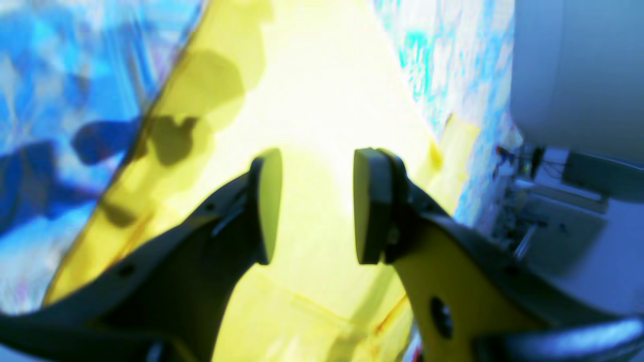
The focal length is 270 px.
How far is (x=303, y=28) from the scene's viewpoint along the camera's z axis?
0.209 metres

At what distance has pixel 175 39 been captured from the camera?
0.488 ft

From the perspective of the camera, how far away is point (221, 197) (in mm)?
91

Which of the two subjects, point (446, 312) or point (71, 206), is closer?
point (446, 312)

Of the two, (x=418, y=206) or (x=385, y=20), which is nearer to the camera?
(x=418, y=206)

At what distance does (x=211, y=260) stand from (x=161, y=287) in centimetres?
2.0

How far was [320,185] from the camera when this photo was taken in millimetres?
269

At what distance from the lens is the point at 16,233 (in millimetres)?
120

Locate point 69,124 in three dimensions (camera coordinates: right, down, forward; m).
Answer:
(-0.120, -0.028, 0.126)

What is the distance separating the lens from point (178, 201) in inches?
6.70

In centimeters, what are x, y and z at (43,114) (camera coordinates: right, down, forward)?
(-12.6, -3.1, 11.9)

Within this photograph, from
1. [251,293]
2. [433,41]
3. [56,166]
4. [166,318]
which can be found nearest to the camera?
[166,318]

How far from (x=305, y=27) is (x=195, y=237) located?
193mm

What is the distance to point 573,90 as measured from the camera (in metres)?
0.802

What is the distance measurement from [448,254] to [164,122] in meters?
0.159

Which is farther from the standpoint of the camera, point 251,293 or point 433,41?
point 433,41

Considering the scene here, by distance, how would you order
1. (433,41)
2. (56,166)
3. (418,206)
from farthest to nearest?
(433,41)
(56,166)
(418,206)

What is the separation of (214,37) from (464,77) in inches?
18.63

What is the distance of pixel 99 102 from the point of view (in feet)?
0.433

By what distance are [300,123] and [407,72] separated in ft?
0.609

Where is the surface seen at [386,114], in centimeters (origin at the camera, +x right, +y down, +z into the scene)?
(7.1, -8.3, 32.7)

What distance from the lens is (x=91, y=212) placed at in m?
0.139

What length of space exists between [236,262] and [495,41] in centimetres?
72.5
